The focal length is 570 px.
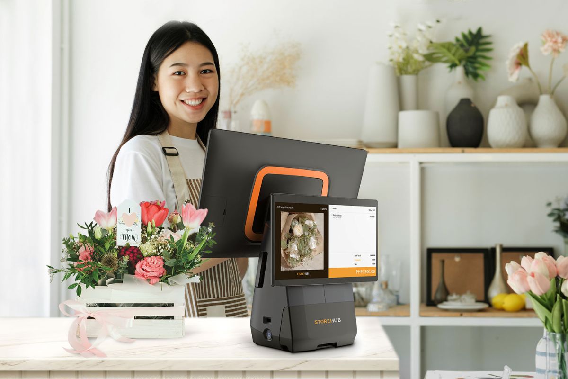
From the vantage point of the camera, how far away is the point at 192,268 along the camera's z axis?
1.16m

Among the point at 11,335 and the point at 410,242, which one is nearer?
the point at 11,335

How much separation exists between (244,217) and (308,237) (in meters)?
0.16

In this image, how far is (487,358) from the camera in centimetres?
313

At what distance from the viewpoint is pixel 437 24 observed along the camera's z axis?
315 cm

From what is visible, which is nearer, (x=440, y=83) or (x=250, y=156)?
(x=250, y=156)

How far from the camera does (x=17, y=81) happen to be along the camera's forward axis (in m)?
2.86

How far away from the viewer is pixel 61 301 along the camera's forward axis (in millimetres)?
3186

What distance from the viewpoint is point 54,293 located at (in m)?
3.14

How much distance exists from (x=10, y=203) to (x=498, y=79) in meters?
2.62

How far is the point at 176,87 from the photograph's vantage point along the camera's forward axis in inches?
69.7

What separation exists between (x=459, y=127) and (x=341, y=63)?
75 cm

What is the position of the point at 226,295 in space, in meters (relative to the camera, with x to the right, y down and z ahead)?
(-0.17, 0.32, 1.73)

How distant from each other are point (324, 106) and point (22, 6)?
1.64m

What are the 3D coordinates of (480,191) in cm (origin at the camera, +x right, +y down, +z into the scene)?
(108, 1, 315)

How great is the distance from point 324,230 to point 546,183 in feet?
7.90

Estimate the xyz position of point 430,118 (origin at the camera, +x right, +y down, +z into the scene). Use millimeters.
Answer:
(752, -367, 2957)

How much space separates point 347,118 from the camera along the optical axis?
3.22 meters

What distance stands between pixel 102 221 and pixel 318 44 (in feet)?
7.71

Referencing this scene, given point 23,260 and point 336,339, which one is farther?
point 23,260

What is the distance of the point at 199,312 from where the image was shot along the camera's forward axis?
168 cm
